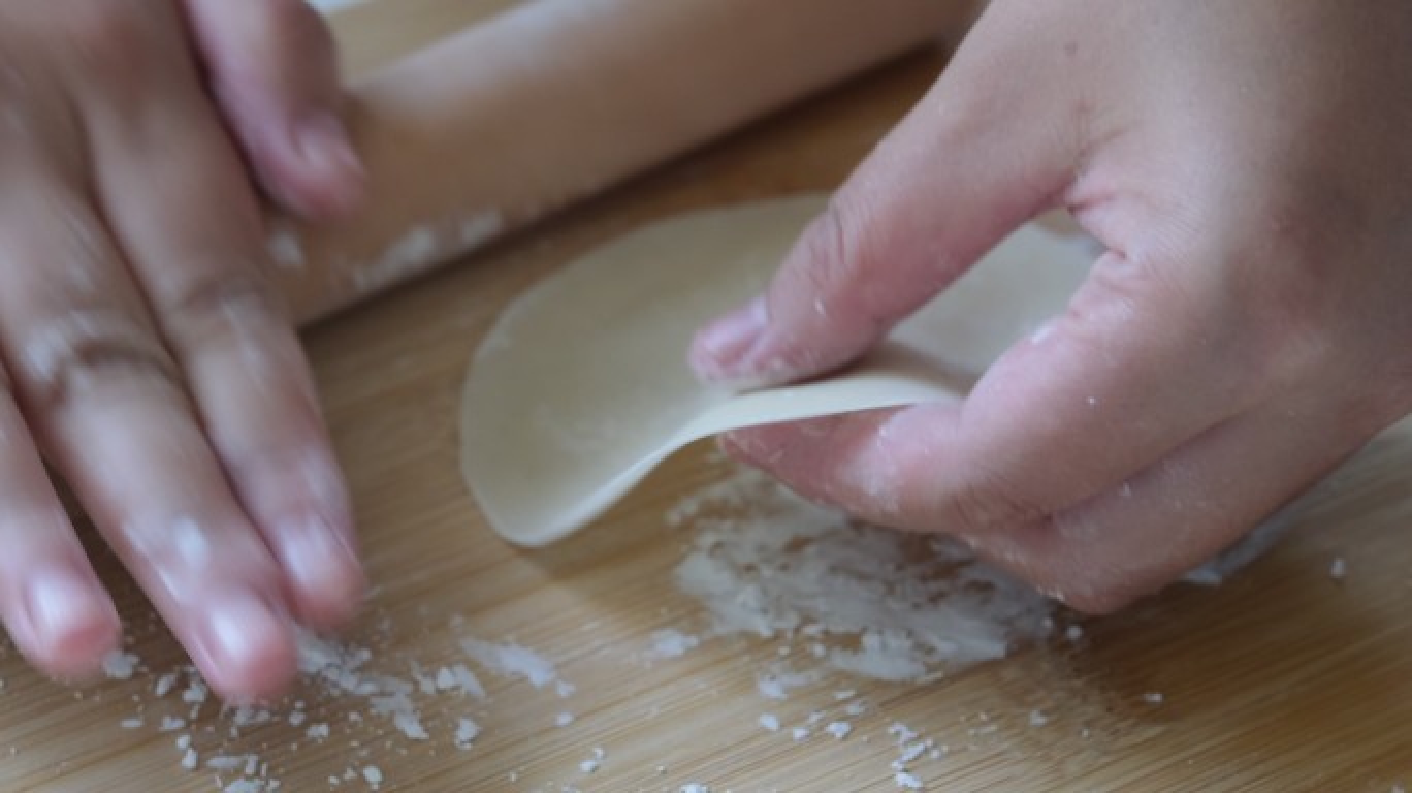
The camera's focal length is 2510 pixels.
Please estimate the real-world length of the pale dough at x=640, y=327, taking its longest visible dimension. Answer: 8.3 cm
